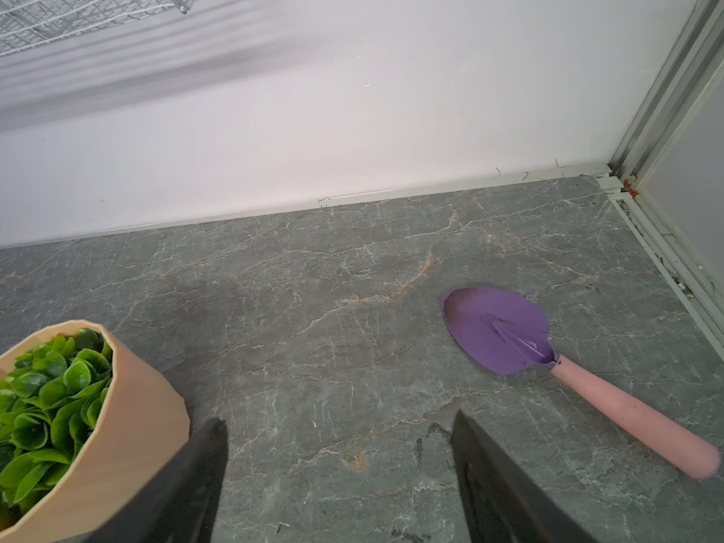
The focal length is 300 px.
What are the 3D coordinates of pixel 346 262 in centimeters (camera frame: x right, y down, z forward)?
(-2.1, -1.1, 38.4)

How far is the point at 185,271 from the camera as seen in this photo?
412 mm

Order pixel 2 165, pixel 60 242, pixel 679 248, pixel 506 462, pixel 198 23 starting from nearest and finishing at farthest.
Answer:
pixel 506 462 → pixel 198 23 → pixel 679 248 → pixel 2 165 → pixel 60 242

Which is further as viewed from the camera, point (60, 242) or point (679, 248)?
point (60, 242)

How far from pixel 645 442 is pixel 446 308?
0.549 feet

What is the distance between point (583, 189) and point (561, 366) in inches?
9.66

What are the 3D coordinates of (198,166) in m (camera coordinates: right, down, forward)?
(-0.239, -0.144, 0.422)

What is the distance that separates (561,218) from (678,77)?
0.568 ft

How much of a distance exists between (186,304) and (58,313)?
205mm

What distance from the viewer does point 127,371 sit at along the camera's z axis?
21.0 centimetres

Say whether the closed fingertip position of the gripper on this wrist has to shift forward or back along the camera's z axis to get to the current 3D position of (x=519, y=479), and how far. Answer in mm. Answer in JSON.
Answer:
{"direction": "back", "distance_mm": 23}

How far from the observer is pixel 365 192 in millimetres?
452

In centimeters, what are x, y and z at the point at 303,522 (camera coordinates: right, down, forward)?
(-4.7, 18.7, 24.6)

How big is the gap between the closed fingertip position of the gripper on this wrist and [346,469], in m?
0.20

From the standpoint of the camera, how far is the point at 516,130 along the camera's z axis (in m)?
0.40

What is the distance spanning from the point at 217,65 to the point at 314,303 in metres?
0.28

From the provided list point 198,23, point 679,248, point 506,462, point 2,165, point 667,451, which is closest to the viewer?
point 506,462

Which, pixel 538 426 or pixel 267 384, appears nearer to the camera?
pixel 538 426

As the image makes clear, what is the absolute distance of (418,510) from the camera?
24.3 cm

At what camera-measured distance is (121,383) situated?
0.20 m

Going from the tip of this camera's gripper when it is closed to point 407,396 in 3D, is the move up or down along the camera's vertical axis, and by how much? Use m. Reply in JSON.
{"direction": "down", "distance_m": 0.060}

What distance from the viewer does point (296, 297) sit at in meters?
0.36

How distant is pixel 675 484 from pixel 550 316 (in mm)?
132

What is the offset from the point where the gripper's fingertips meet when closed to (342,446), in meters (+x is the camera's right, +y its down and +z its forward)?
(-0.010, 0.097, 0.177)

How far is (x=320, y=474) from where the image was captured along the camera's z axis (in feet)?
0.86

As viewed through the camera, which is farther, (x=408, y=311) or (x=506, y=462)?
(x=408, y=311)

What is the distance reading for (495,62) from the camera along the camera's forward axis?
1.130 feet
